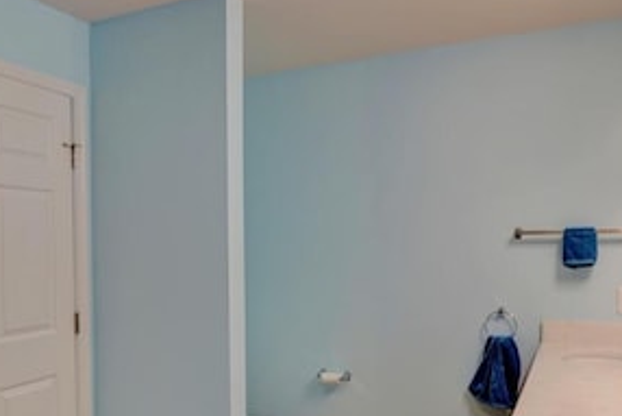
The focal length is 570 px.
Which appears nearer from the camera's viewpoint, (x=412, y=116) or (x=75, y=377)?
(x=75, y=377)

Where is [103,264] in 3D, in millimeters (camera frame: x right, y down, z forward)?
(-900, 254, 2458)

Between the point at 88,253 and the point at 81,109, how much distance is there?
0.62 m

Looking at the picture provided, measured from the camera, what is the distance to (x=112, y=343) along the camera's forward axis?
241 cm

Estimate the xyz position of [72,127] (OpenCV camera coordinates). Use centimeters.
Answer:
(-100, -33, 244)

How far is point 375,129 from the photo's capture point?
9.80 feet

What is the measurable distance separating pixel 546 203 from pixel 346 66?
1.24m

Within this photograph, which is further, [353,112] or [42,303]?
[353,112]

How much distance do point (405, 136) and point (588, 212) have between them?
3.07 feet

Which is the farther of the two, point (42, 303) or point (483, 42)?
point (483, 42)

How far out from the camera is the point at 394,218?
9.55 feet

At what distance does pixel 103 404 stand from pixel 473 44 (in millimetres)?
2385

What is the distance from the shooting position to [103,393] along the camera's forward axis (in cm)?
242

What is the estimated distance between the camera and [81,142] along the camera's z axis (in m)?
2.46

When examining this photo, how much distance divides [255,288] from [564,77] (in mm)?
1927

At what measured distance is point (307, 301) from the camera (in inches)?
122

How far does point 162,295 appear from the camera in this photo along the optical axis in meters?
2.31

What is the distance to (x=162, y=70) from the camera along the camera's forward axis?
7.79 feet

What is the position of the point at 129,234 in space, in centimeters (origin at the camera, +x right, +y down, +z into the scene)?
(-77, 12, 241)

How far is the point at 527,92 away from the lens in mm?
2695

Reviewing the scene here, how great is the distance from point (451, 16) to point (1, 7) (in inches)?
70.6
